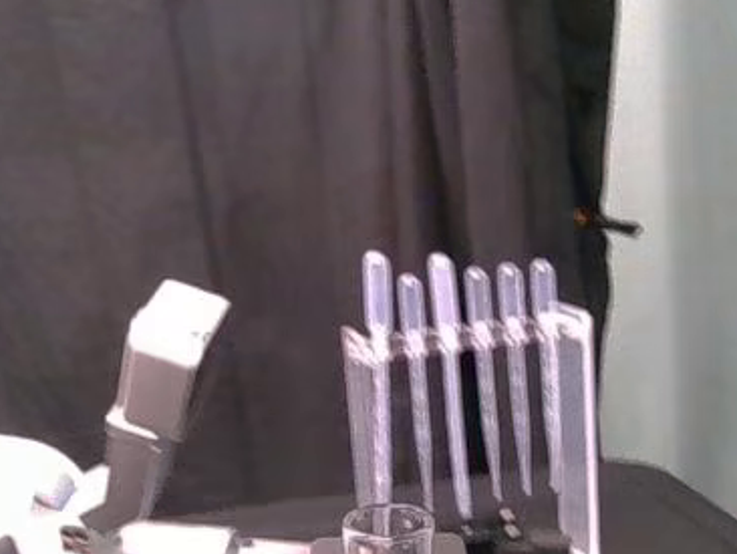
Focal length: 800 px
Input: Where in the image can you see a black curtain?
Output: (93, 89)
Input: Identify whichever of the spot at pixel (450, 35) and the spot at pixel (488, 482) lies farther from the camera.
Output: spot at pixel (450, 35)
Input: Give me the depth of the spot at pixel (260, 413). I need it in cm. Digits only.
Output: 122.8
